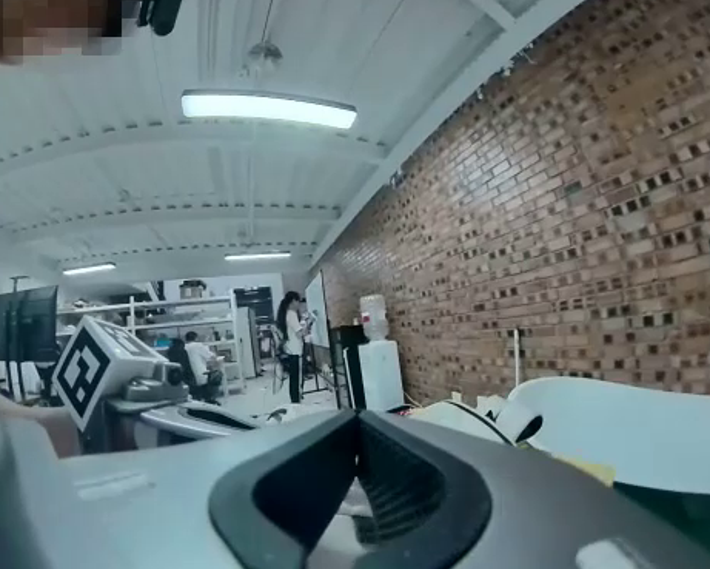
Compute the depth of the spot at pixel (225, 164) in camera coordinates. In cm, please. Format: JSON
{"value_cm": 219.8}
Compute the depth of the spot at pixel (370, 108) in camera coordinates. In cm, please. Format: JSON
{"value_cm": 181.9}
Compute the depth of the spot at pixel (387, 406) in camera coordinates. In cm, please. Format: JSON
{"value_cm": 198.0}
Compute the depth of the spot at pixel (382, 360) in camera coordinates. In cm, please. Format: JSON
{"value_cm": 204.8}
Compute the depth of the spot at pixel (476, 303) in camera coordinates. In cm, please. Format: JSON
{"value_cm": 143.1}
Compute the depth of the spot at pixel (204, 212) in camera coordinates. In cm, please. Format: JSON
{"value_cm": 288.0}
